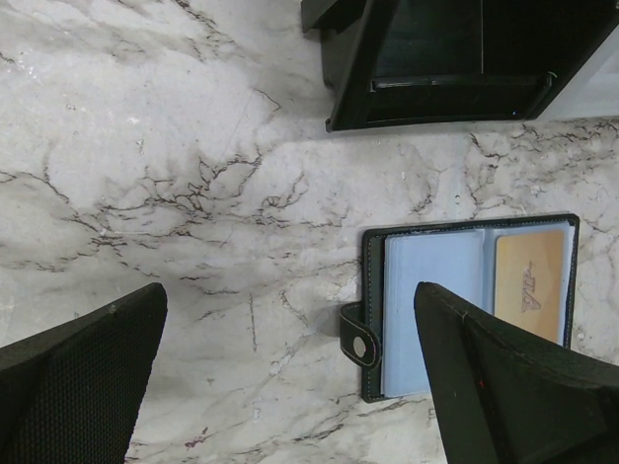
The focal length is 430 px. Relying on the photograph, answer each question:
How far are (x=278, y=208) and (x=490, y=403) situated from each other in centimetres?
15.0

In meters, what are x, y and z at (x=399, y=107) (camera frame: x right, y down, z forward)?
(0.040, -0.056, 0.191)

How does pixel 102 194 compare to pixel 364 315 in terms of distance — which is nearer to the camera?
pixel 102 194

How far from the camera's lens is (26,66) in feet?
0.583

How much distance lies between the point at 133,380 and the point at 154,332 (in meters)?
0.020

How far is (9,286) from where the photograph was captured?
0.186m

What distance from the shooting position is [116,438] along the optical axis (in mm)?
109

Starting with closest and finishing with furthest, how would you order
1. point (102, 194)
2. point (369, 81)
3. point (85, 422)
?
point (85, 422)
point (369, 81)
point (102, 194)

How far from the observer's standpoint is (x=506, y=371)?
0.082 metres

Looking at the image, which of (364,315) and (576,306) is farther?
(576,306)

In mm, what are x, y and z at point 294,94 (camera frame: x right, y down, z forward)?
(-7, -69, 216)

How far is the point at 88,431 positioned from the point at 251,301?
0.425 ft

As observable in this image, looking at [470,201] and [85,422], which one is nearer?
[85,422]

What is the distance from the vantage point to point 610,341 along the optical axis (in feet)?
1.047

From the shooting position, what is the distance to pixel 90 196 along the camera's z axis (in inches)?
7.55

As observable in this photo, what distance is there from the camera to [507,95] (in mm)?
207

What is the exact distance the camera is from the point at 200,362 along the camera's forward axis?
21.8 cm

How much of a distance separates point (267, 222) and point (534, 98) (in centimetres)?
14.8

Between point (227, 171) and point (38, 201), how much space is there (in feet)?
0.273

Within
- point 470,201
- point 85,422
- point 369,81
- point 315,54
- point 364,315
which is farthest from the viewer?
point 470,201

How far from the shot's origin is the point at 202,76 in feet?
0.659

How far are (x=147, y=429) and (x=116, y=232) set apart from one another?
0.333 ft

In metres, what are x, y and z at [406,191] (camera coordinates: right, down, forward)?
(0.055, -0.023, 0.244)
